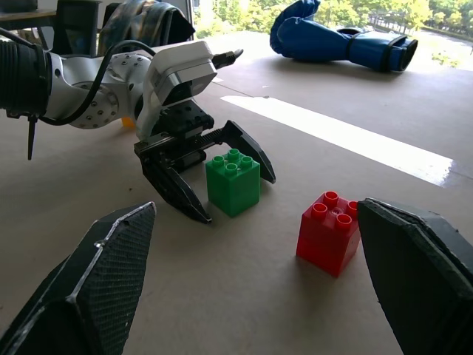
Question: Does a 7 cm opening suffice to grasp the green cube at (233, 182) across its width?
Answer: yep

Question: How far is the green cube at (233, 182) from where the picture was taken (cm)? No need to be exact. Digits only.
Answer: 22

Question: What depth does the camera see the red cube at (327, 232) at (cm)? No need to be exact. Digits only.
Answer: 18

